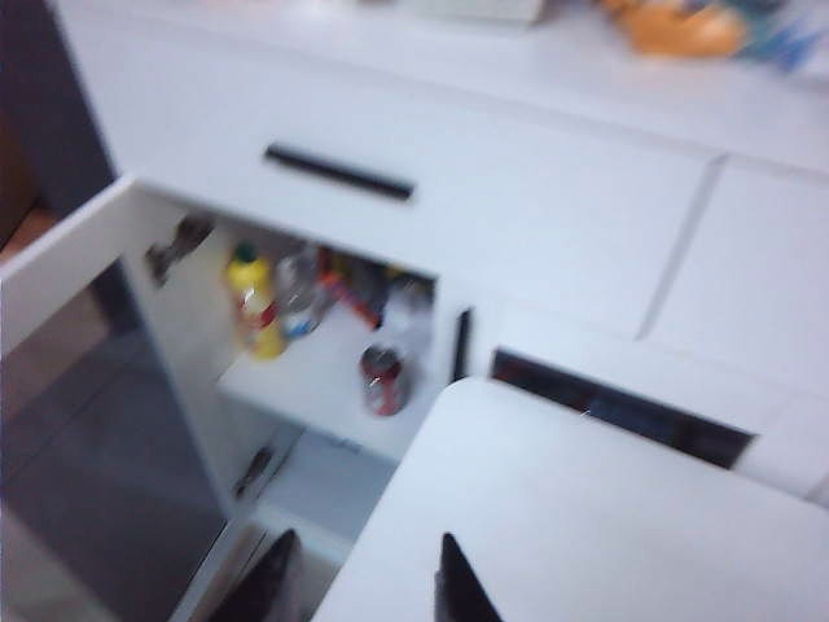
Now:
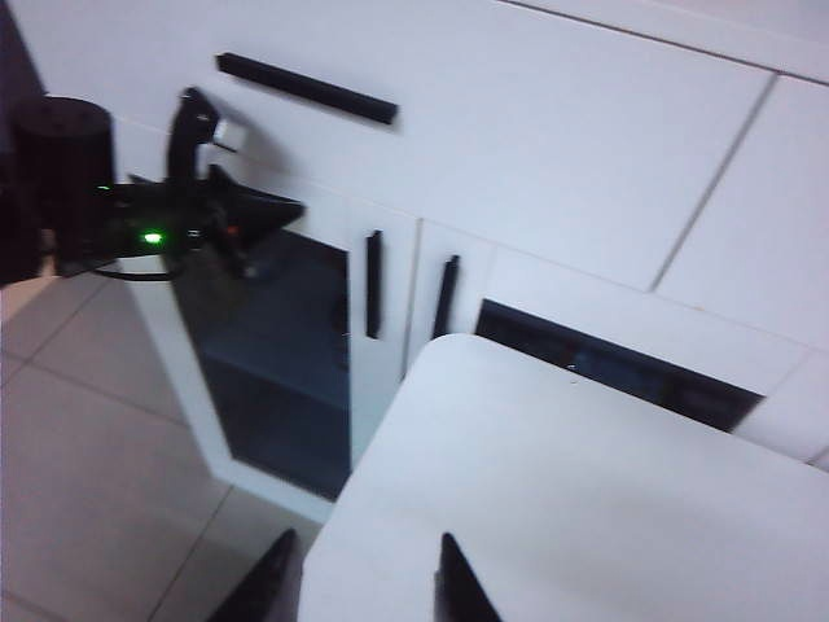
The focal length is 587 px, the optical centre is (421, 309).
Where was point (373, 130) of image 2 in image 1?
[395, 205]
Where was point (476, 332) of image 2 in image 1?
[491, 377]
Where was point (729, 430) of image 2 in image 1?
[731, 468]
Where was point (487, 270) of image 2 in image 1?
[498, 320]
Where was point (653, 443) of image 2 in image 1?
[656, 480]
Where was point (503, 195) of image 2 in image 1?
[507, 254]
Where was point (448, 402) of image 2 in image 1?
[465, 440]
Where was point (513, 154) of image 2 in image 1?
[514, 221]
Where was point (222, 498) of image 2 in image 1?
[258, 542]
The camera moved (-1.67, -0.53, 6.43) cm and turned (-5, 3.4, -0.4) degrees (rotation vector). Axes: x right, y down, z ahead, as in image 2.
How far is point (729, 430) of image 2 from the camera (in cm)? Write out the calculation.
Match in image 1: (731, 468)
Lens distortion: small
Without the rotation = (731, 468) rotated by (5, -3.4, 0.4) degrees = (681, 412)
Parallax in x = 681 - 729 = -48 px
Pixels from centre = 681 - 421 = 260 px
Depth = (focal length × move right - pixels from centre × move ahead) / parallax = (587 × (-1.67) - 260 × 6.43) / (-48) = (-980.29 - 1671.8) / (-48) = -2652.09 / (-48) = 55.3 cm
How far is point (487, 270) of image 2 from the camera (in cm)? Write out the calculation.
Match in image 1: (498, 320)
Lens distortion: small
Without the rotation = (498, 320) rotated by (5, -3.4, 0.4) degrees = (463, 269)
Parallax in x = 463 - 487 = -24 px
Pixels from centre = 463 - 421 = 42 px
Depth = (focal length × move right - pixels from centre × move ahead) / parallax = (587 × (-1.67) - 42 × 6.43) / (-24) = (-980.29 - 270.06) / (-24) = -1250.35 / (-24) = 52.1 cm
